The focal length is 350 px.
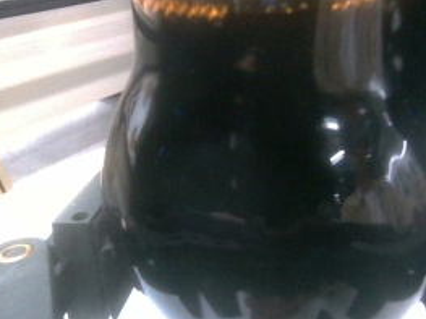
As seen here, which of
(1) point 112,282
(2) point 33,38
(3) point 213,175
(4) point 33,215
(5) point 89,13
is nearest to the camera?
(3) point 213,175

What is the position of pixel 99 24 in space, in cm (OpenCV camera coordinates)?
(-46.2, -55.1, 144.6)

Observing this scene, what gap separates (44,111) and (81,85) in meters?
0.184

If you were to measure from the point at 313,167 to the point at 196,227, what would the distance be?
0.022m

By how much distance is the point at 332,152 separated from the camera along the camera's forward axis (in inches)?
2.13

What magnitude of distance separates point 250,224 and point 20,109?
147.1cm

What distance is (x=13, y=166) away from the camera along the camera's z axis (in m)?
1.587

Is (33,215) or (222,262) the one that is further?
(33,215)

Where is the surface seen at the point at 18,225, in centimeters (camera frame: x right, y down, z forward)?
(-16.9, 5.8, 31.2)

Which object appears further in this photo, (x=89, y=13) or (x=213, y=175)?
(x=89, y=13)

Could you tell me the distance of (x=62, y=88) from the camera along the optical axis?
4.656ft

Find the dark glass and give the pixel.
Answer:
[273,160]

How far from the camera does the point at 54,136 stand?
1.759 meters

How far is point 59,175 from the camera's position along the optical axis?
1.231 ft

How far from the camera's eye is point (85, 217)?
0.076 metres

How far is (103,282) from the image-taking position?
0.247 ft

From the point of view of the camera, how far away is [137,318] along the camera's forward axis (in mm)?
214
